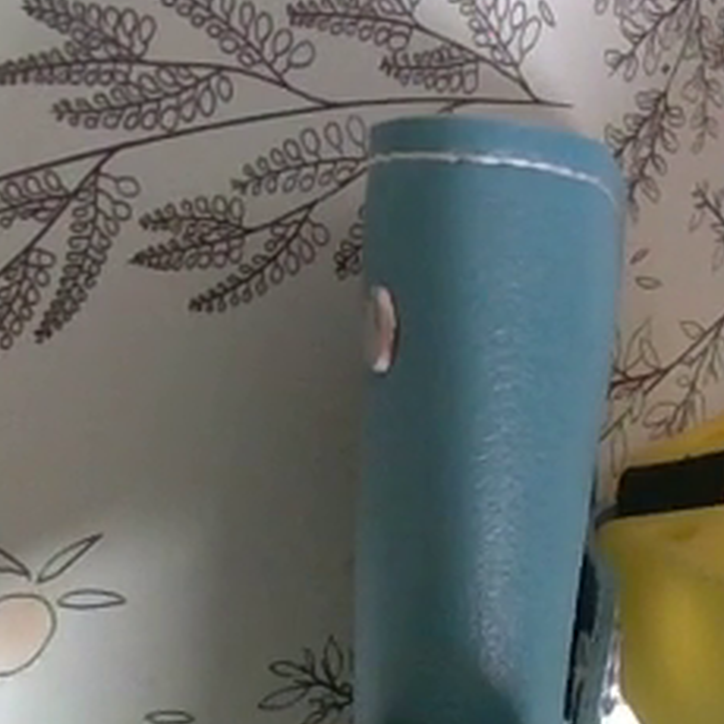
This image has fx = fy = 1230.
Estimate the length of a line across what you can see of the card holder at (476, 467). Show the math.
True span ≈ 1.7 cm
Edges: (358, 602), (575, 609)
Span in pixels = sqrt((575 - 358)^2 + (609 - 602)^2) = 217 px
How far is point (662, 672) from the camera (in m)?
0.138
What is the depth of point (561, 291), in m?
0.085
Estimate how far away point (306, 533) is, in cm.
13.7
